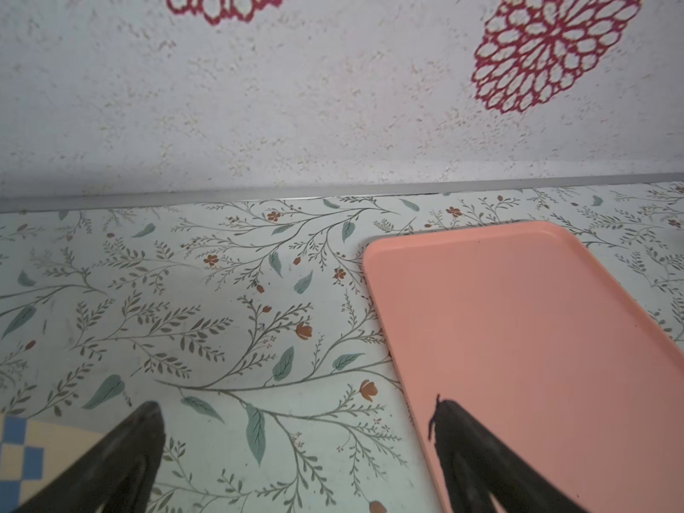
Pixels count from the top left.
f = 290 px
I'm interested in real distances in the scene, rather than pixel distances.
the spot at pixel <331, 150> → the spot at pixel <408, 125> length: 104 millimetres
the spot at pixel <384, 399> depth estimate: 253 millimetres
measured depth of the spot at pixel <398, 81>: 346 millimetres
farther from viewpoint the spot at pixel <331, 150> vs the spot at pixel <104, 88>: the spot at pixel <331, 150>
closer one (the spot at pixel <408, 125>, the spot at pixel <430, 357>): the spot at pixel <430, 357>
